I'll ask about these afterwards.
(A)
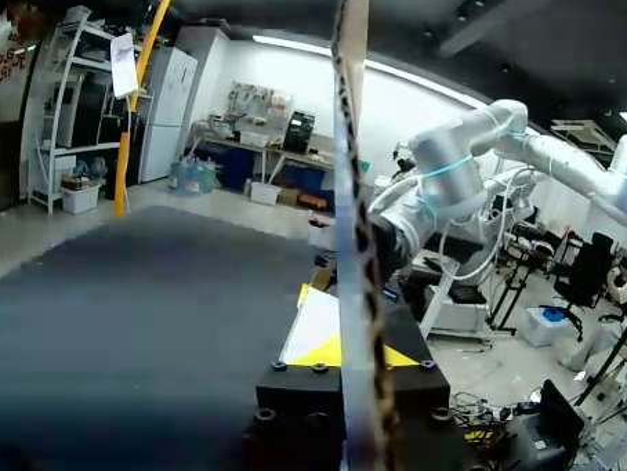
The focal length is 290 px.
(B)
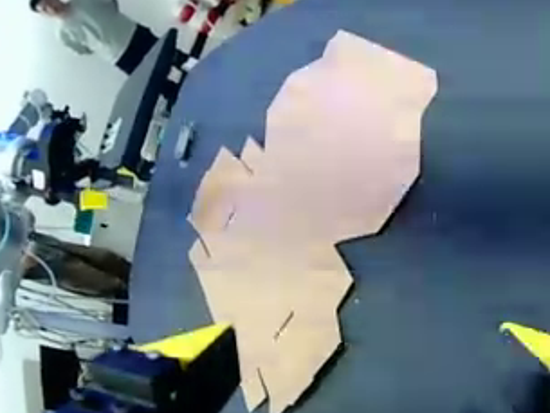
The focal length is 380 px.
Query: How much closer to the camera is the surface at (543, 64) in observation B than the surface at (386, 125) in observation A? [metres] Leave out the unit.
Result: 4.32
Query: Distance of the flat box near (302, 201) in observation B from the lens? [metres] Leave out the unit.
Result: 0.41
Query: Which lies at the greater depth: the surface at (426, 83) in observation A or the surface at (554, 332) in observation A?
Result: surface at (426, 83) in observation A
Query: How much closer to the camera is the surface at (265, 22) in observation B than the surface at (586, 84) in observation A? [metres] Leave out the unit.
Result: 1.78
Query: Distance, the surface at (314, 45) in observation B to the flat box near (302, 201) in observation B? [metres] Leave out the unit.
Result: 0.22
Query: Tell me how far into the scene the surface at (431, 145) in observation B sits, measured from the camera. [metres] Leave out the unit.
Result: 0.29
